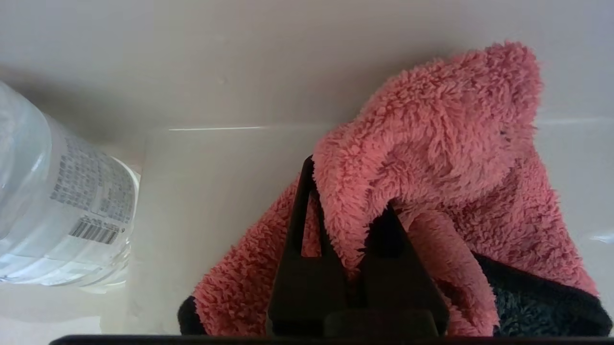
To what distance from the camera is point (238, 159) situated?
0.172 metres

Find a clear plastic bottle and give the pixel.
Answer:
(58, 201)

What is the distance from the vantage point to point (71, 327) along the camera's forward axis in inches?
7.02

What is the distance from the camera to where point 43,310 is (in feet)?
0.597

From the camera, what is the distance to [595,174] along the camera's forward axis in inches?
6.59

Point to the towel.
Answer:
(431,134)

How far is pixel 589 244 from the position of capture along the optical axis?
0.158 m

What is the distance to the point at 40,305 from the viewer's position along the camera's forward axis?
183 mm
